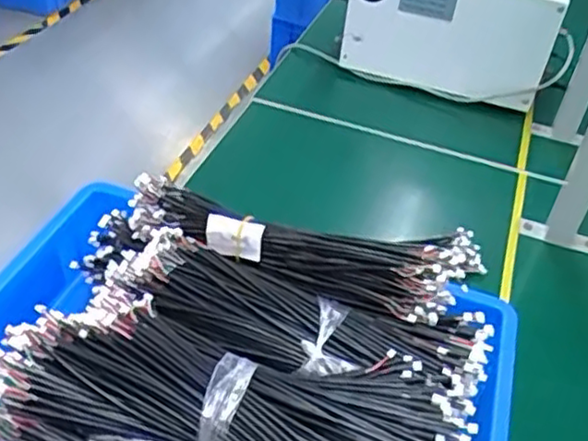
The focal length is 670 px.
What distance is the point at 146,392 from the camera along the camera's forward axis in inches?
18.44

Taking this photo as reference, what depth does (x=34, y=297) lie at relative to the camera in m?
0.626

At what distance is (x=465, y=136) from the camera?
0.964m

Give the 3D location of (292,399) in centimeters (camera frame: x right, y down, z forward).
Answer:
(-0.1, 12.5, 46.9)

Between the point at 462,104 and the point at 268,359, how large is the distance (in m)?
0.618

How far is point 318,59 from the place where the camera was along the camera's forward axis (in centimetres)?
105.6

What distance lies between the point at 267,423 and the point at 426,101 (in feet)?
2.244

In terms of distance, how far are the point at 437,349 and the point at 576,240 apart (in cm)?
36.3

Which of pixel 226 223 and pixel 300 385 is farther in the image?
pixel 226 223

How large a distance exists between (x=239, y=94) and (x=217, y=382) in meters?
2.091

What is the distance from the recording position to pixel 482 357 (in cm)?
51.1

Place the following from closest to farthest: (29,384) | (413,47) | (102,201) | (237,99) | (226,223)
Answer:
1. (29,384)
2. (226,223)
3. (102,201)
4. (413,47)
5. (237,99)

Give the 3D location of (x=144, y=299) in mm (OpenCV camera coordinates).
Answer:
(-120, 64, 542)

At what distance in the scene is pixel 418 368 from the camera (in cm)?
49.9

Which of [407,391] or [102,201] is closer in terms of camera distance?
[407,391]

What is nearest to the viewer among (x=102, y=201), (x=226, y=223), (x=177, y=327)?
(x=177, y=327)

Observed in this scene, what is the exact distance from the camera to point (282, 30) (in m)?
2.586

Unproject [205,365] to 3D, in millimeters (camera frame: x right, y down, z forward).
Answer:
(-64, 105, 485)

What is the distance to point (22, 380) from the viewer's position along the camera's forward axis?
0.457 m

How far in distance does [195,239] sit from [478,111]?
1.890ft

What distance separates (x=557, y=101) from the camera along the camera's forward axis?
0.959 m

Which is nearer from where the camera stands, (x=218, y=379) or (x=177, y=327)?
(x=218, y=379)

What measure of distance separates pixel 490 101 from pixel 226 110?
1.580 meters
